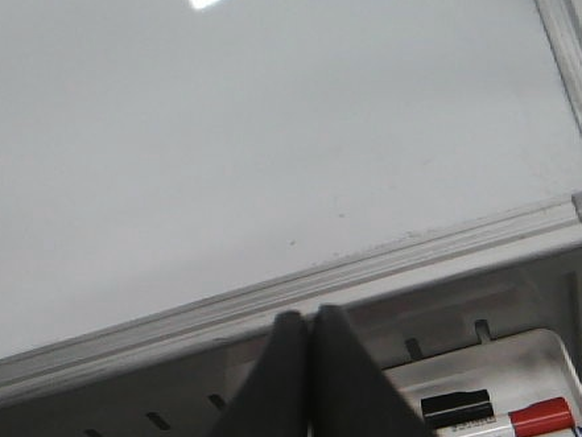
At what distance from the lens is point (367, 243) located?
0.842 ft

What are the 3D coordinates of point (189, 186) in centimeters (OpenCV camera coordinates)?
(-4.3, -1.3, 27.3)

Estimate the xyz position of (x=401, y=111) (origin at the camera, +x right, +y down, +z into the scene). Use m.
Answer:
(0.045, -0.043, 0.256)

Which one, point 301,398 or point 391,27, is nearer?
point 301,398

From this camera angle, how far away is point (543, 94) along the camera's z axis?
0.804ft

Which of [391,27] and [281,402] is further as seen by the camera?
[391,27]

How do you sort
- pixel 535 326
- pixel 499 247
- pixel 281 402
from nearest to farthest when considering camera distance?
pixel 281 402
pixel 499 247
pixel 535 326

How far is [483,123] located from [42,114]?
0.185 metres

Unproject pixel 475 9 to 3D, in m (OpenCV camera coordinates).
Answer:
(0.073, -0.082, 0.250)

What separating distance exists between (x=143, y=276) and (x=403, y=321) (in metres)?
0.147

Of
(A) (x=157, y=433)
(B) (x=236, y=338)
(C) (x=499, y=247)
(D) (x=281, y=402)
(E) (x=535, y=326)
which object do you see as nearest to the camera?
(D) (x=281, y=402)

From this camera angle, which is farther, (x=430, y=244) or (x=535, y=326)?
(x=535, y=326)

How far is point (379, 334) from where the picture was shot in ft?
1.185

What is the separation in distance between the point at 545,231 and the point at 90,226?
0.185 metres

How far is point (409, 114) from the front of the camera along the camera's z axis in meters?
0.256

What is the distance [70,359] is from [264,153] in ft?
0.385

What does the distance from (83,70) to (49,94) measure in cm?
1.8

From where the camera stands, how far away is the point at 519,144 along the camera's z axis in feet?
0.809

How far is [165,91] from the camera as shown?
0.904 ft

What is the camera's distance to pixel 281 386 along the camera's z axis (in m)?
0.087

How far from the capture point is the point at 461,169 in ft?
0.823

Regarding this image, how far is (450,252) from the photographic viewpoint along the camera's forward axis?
9.79 inches

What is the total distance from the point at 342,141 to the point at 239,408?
18.9 centimetres
